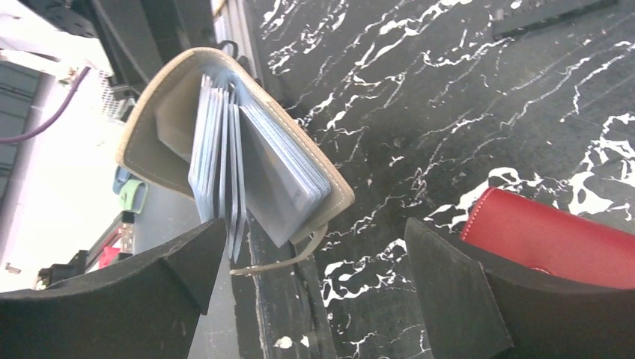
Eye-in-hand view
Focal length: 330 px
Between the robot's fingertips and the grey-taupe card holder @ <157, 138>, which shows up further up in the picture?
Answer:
The grey-taupe card holder @ <157, 138>
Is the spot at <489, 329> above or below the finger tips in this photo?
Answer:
Below
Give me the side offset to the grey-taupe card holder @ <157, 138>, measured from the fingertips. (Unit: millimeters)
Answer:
69 millimeters left
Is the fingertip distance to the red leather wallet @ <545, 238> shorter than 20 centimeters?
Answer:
Yes
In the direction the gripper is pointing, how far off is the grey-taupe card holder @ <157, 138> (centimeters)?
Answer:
Around 2.6 centimeters
